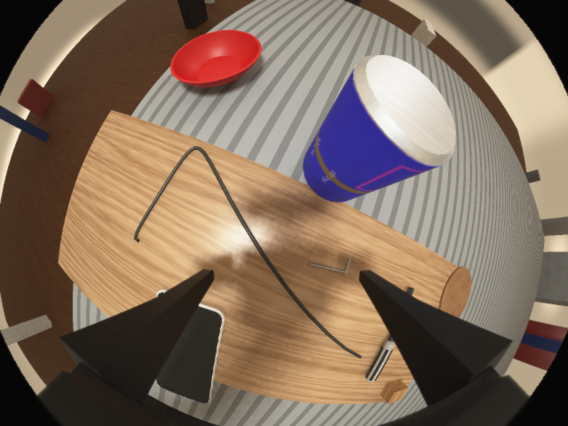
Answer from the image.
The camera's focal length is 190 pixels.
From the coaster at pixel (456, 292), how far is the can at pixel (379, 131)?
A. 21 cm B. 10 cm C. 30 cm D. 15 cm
C
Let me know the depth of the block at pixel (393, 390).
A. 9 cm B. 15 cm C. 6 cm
B
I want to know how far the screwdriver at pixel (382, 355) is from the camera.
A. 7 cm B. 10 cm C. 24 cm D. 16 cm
D
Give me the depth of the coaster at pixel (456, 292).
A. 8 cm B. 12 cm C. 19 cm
C
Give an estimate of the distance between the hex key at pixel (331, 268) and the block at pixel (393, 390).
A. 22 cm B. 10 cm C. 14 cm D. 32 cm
A
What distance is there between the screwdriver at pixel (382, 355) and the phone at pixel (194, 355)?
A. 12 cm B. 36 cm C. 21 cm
C
